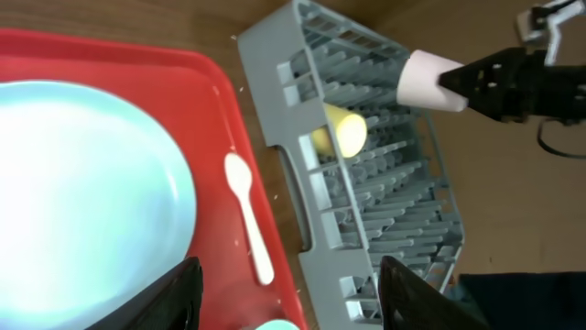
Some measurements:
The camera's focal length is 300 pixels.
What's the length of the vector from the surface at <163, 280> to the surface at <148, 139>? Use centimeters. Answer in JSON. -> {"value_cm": 22.7}
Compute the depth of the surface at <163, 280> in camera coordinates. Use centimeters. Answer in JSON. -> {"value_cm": 7.5}
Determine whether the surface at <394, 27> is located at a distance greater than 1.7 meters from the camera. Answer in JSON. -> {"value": false}
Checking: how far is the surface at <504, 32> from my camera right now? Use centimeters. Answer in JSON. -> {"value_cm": 69.3}
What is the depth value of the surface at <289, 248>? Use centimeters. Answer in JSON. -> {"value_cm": 39.6}
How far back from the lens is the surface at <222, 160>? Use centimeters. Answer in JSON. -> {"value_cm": 34.3}
